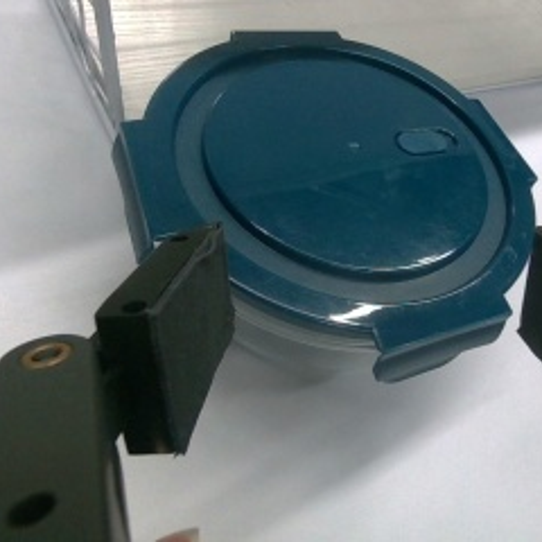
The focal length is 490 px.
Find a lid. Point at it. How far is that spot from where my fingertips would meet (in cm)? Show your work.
Where the fingertips would meet: pixel (367, 250), depth ≈ 10.8 cm
Lid: pixel (303, 141), depth ≈ 17.7 cm
Forward = object depth - fingertip depth = 17.7 - 10.8 = 6.9 cm
Right of the fingertips ≈ -2.0 cm
Down from the fingertips ≈ -4.2 cm
Total distance = √(forward² + right² + down²) = √(6.9² + (-2.0)² + (-4.2)²) = 8.3 cm
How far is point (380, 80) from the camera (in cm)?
21.0
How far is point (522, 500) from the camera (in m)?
0.195
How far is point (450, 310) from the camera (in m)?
0.152
